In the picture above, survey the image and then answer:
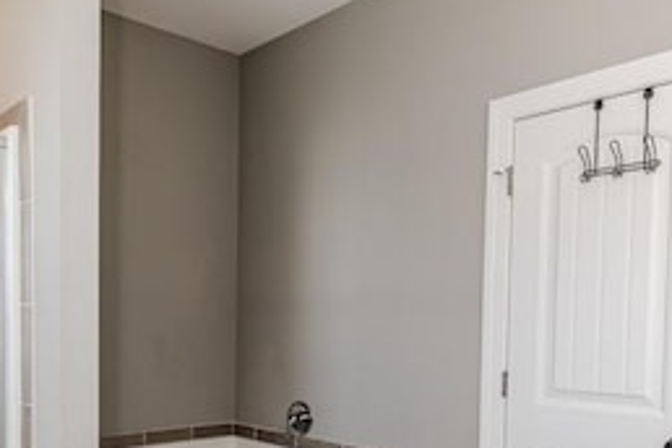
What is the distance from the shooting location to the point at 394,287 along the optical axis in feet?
9.53

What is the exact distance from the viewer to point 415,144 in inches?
116

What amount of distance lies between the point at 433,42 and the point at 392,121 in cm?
32

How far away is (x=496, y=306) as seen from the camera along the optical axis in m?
2.60

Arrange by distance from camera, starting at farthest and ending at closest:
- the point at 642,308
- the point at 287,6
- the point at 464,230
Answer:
the point at 287,6 → the point at 464,230 → the point at 642,308

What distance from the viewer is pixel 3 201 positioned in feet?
6.40

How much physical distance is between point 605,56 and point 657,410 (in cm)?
114

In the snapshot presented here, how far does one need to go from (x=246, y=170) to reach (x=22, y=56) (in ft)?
5.57

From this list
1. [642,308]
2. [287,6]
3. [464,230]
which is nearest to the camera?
[642,308]

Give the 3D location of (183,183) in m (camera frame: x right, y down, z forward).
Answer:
(-0.78, -0.19, 3.37)

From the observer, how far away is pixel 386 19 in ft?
10.2

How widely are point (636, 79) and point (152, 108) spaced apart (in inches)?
78.6

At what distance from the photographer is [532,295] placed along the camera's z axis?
2529mm

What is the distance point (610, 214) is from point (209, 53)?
2.11 m

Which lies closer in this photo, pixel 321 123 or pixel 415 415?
pixel 415 415

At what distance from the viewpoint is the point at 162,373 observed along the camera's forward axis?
10.3 feet

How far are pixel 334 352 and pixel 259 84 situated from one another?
1461 mm

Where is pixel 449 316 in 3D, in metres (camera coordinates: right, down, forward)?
(0.42, 0.38, 2.73)

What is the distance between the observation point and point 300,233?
10.8 ft

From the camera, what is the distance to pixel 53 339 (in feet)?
5.59

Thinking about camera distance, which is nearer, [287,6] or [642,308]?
[642,308]

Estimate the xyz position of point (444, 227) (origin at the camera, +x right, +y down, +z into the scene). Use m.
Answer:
(0.39, 0.04, 2.80)

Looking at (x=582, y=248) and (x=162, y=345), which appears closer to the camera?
(x=582, y=248)
